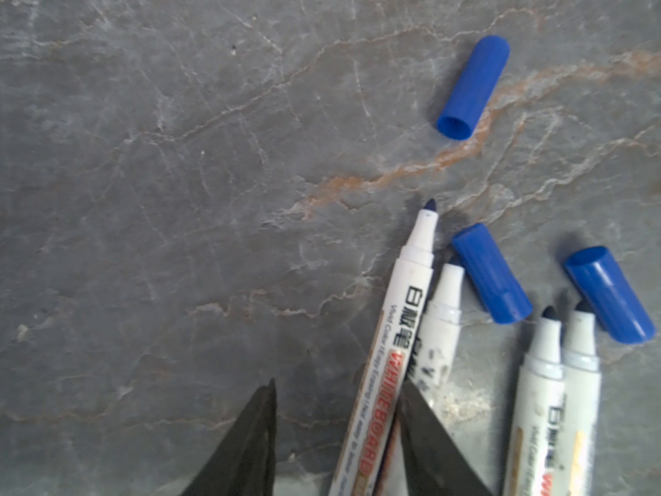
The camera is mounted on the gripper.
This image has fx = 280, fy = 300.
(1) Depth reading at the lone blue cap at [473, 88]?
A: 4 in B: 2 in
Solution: A
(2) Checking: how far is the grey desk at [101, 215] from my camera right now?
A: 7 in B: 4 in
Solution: B
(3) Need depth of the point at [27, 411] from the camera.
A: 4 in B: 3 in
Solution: A
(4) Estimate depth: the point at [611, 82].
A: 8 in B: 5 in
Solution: B
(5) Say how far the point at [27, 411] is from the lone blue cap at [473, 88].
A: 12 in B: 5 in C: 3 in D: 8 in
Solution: D
